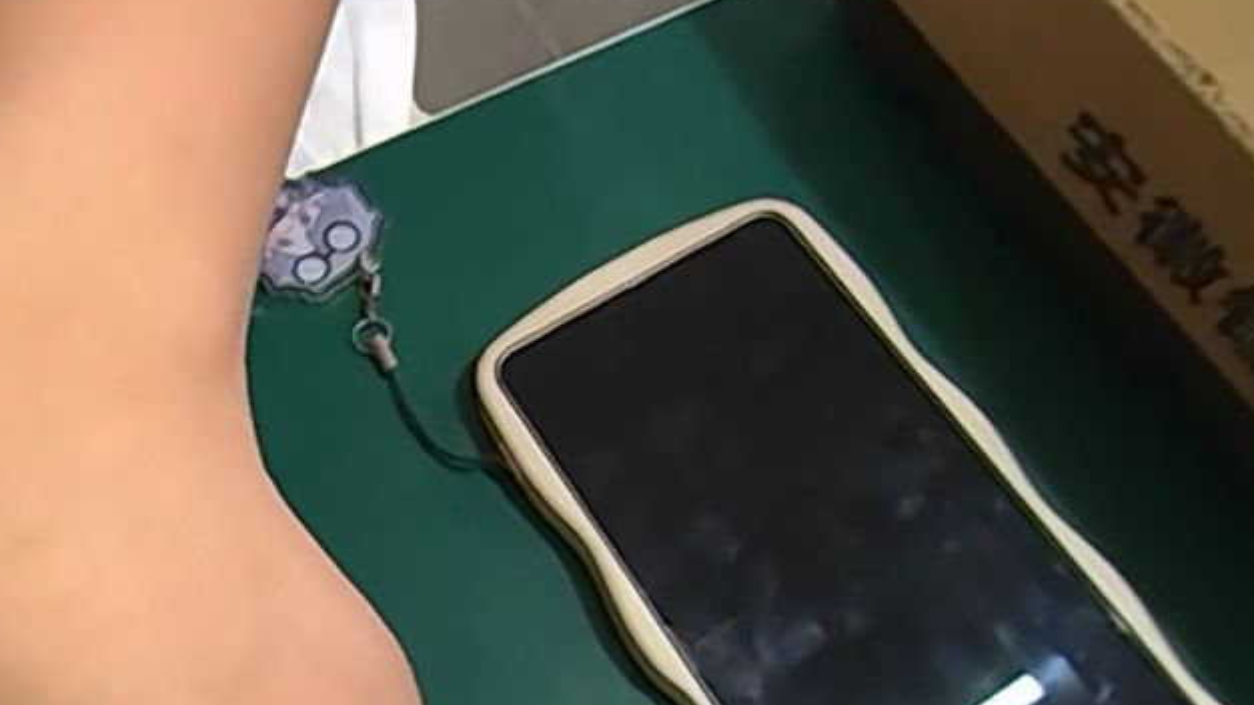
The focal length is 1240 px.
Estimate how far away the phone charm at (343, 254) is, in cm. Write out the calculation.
Edge pixels: (313, 178), (448, 469)
True size ≈ 6.6 cm
Apparent size = √((448 − 313)² + (469 − 178)²) = 321 px
Depth = focal length × true size / apparent size = 1240 × 6.6 / 321 = 25.5 cm
